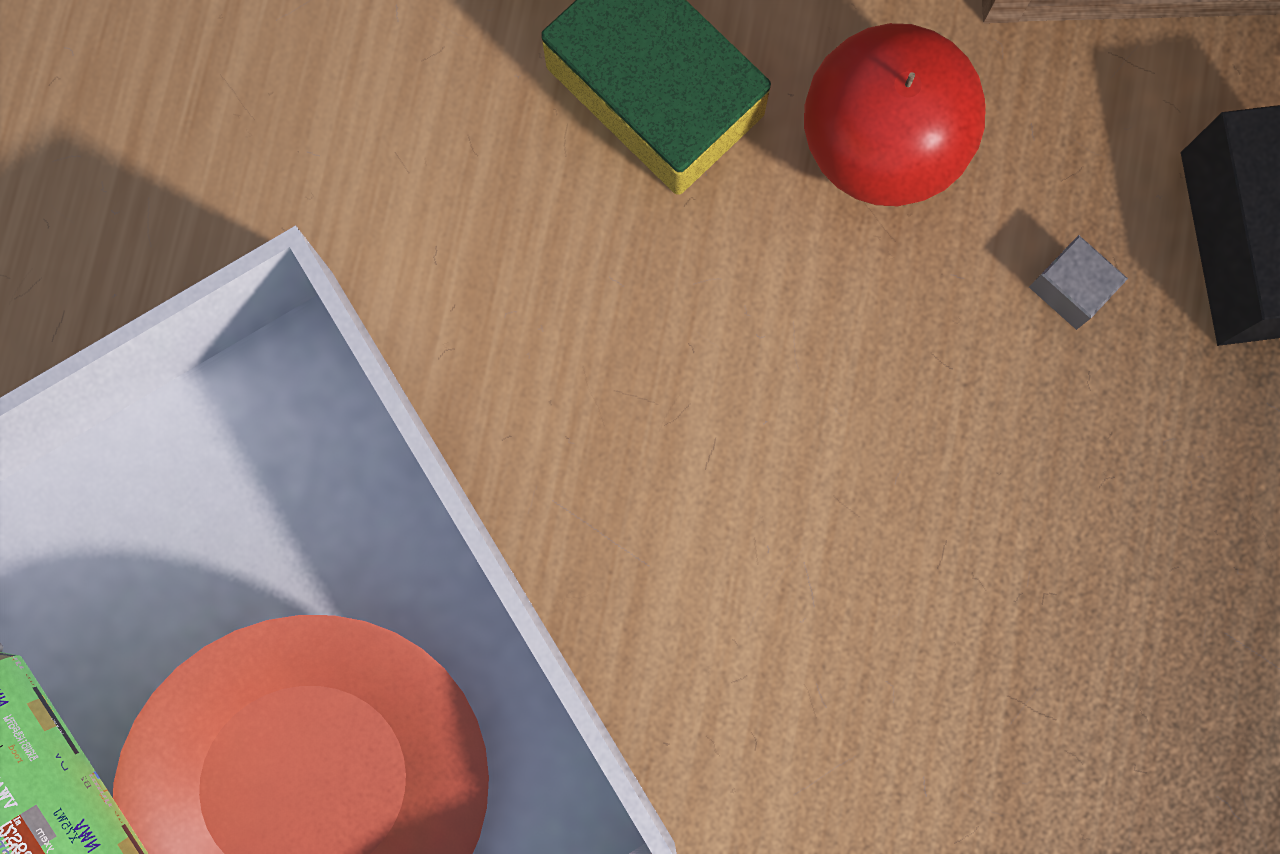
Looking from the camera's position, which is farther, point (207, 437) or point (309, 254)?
point (207, 437)

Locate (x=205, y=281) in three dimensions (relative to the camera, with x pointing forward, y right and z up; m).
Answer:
(0.628, -0.179, 0.060)

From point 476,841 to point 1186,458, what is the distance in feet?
1.175

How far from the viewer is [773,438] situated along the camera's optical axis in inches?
27.29

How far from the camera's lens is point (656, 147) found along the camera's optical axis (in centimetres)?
67.5

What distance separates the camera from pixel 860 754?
67.1cm

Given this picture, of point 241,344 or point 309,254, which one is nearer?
point 309,254

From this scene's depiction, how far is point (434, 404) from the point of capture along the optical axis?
696mm

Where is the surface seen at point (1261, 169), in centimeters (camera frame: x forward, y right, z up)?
(65.7, 26.7, 11.1)

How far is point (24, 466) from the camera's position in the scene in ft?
2.258

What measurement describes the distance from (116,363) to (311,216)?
121 millimetres

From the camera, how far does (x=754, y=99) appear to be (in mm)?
679

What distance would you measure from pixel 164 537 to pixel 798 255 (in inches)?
12.38

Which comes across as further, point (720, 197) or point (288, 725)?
point (720, 197)

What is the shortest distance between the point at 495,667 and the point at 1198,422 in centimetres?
33.6

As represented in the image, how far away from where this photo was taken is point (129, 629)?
2.222ft

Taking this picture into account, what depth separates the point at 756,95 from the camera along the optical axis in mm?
679
